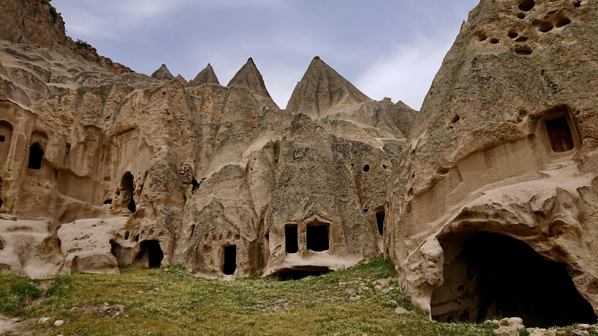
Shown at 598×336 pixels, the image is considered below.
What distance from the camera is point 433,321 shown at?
408 inches

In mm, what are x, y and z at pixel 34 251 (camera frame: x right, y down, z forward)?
(-11199, 3555, 18156)

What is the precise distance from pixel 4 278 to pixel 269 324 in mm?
8464

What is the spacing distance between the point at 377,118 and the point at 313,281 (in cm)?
1671

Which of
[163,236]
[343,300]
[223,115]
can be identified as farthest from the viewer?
[223,115]

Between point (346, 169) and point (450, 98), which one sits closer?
point (450, 98)

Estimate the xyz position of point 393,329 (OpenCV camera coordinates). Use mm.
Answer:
(2131, 3655, 9719)

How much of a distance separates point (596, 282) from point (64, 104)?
26.8 metres

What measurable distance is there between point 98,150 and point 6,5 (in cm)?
1876

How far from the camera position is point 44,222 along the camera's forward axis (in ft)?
68.8

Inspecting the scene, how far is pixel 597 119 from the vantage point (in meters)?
11.2

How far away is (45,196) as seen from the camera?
21750 mm

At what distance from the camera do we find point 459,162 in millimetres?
12703

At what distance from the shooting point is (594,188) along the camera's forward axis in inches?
413

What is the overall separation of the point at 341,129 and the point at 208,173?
7696 mm

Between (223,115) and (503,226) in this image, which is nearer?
(503,226)

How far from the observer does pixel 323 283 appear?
1447 centimetres

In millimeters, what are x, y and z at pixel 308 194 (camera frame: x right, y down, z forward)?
(413, 1136, 18703)

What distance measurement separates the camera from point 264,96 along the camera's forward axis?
36.9 m

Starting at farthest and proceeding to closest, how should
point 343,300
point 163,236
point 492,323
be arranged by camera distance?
point 163,236
point 343,300
point 492,323

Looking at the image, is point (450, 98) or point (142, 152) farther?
point (142, 152)

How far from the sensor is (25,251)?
59.0 feet

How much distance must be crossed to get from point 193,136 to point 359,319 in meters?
17.6
